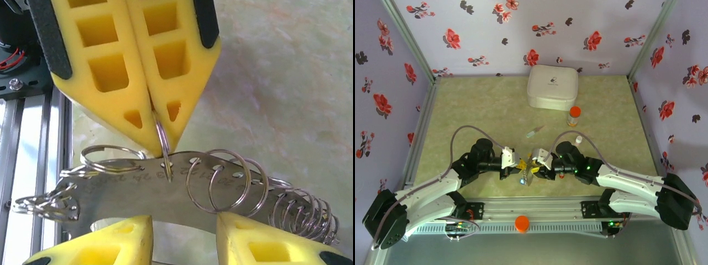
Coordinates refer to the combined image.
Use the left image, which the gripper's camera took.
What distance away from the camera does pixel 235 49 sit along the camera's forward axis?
0.327m

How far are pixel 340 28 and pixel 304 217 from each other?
0.315m

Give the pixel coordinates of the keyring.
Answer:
(165, 144)

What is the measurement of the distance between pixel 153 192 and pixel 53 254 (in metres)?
0.044

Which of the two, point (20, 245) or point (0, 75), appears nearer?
point (20, 245)

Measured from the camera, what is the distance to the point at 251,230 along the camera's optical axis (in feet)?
0.252

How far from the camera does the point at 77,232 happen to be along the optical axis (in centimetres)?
11.5

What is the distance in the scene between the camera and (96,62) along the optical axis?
0.078m

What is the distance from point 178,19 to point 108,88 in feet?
0.104

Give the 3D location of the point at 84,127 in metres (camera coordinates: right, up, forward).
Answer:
(-0.094, 0.005, 0.274)

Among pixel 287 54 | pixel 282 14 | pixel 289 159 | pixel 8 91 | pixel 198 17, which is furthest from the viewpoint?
pixel 282 14

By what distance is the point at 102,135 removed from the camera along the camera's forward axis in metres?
0.268

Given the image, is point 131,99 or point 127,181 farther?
point 127,181

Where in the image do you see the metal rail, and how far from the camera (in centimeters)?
(26, 148), 26.5 centimeters

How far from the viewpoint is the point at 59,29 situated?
0.243 ft

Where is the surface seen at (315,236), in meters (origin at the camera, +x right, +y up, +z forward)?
(0.073, -0.054, 0.141)

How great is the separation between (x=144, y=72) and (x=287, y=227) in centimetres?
10.1

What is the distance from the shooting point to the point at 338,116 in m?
0.269

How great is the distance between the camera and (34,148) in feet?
0.869
